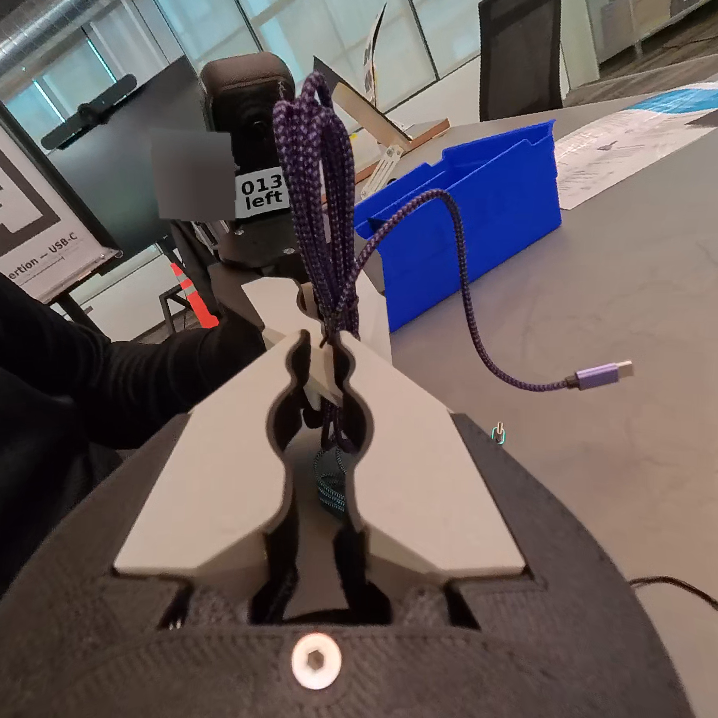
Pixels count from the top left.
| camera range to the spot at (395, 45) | 453.4 centimetres |
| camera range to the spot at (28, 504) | 22.8 centimetres |
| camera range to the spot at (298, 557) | 25.5 centimetres |
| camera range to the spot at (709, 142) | 47.3 centimetres |
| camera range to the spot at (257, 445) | 8.3 centimetres |
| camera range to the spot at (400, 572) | 6.8 centimetres |
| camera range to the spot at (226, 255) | 22.7 centimetres |
